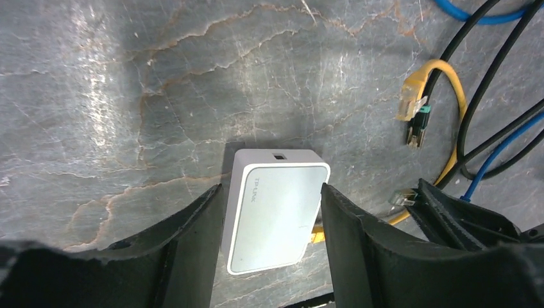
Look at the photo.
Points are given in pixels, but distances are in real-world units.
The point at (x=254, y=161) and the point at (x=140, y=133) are 7.1 centimeters apart.
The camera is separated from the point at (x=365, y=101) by 22.0 centimeters.
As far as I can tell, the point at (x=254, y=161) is 18.2 centimeters from the camera.
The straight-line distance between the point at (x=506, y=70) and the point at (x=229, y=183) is 28.7 centimeters.
